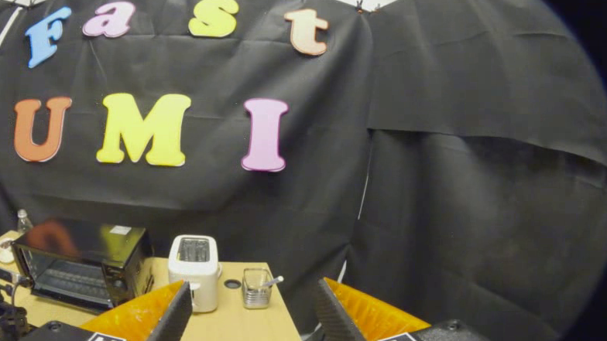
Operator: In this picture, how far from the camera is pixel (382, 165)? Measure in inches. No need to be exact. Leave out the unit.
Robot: 38
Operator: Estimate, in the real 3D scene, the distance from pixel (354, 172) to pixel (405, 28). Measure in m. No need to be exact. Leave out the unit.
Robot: 0.73
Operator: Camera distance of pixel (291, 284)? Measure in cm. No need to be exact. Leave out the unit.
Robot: 105
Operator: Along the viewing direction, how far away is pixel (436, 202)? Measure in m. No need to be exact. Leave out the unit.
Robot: 0.67
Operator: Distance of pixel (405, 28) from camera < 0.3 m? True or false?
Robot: false
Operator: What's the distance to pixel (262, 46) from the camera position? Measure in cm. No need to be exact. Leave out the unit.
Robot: 88
